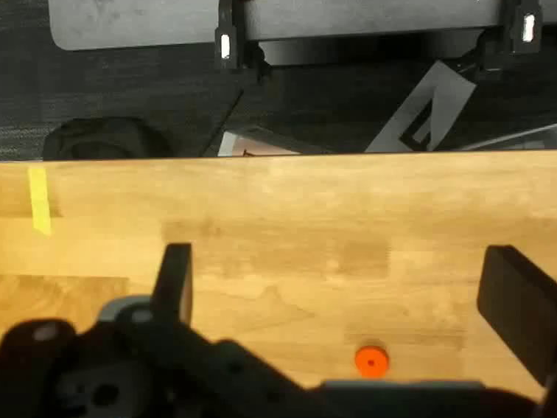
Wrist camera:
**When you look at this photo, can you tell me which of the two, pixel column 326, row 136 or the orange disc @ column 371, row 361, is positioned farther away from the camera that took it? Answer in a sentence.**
When pixel column 326, row 136 and the orange disc @ column 371, row 361 are compared by camera distance, the farther is pixel column 326, row 136.

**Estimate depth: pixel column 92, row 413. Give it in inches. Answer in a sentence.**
In camera coordinates, pixel column 92, row 413 has a depth of 4.4 in.

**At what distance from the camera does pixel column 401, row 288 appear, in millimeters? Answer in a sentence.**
Pixel column 401, row 288 has a depth from the camera of 627 mm.

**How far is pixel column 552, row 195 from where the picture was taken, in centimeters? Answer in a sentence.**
In this image, the depth of pixel column 552, row 195 is roughly 58.8 cm.

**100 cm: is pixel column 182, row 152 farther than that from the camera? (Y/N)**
Y

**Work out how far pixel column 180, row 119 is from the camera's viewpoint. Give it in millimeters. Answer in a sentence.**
Along the camera's viewing axis, pixel column 180, row 119 is 1480 mm out.

